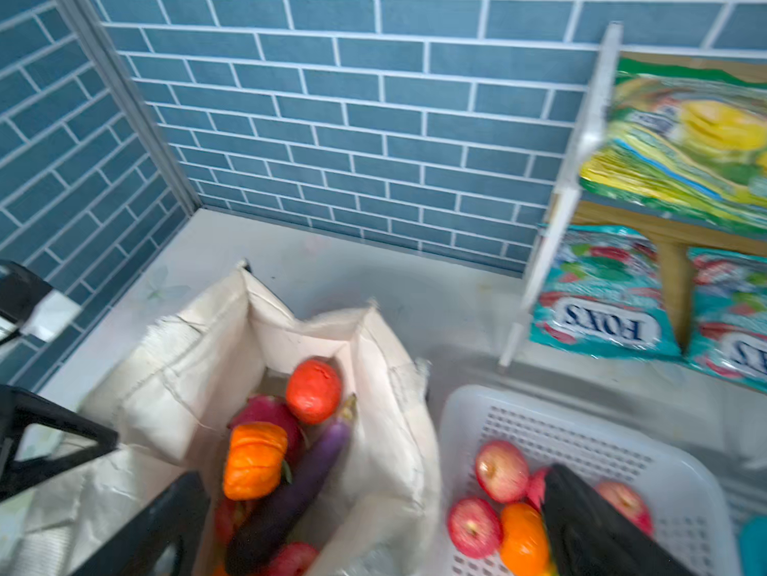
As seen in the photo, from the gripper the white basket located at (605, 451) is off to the right.
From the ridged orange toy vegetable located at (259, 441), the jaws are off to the right as seen in the photo.
